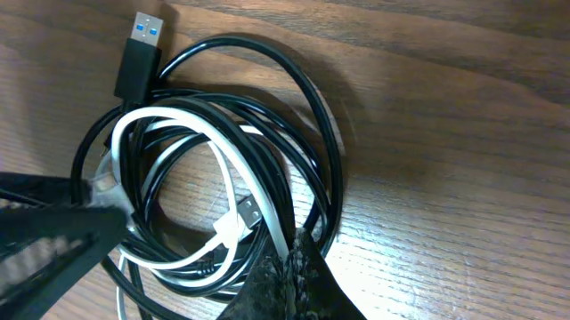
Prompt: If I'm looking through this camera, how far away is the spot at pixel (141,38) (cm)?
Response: Depth: 13.6 centimeters.

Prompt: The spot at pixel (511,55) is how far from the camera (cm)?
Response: The spot at pixel (511,55) sits about 9.9 centimeters away.

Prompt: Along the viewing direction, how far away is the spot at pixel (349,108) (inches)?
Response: 4.6 inches from the camera.

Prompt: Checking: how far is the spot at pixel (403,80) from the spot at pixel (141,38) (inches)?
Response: I'd say 4.7 inches.

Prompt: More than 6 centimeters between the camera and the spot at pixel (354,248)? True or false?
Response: True.

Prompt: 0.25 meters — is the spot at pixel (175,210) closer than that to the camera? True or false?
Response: True.

